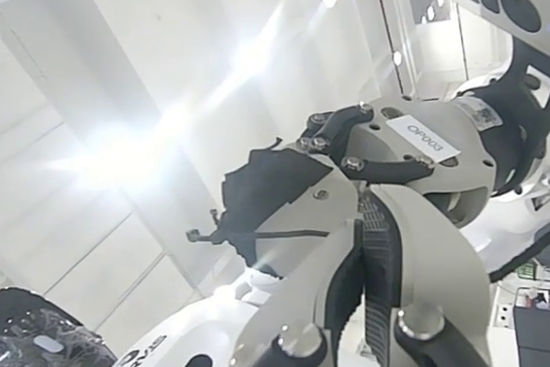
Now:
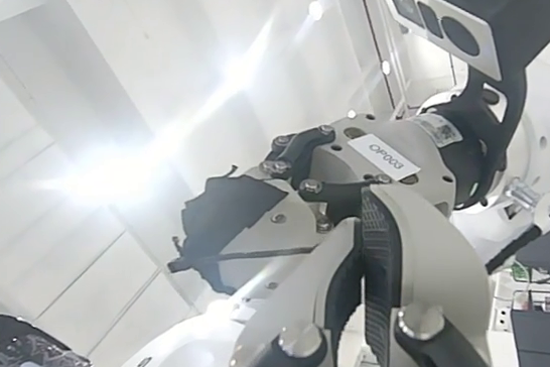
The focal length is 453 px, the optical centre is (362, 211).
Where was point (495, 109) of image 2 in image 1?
[537, 94]
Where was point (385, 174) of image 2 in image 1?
[425, 156]
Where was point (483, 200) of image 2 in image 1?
[517, 187]
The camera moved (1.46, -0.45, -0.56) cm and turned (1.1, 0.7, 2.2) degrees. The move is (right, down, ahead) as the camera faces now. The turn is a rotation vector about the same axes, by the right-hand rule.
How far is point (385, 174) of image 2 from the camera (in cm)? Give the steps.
Match in image 1: (425, 156)
Lens distortion: small
With the camera's turn undone = (425, 156) rotated by (-1.1, -0.7, -2.2) degrees = (417, 163)
Disparity in x = 417 - 385 = 32 px
Pixels from centre = 417 - 362 = 55 px
Depth = (focal length * move right - pixels from centre * move ahead) / disparity = (453 * 1.46 - 55 * (-0.56)) / 32 = (661.38 - (-30.8)) / 32 = 692.18 / 32 = 21.6 cm
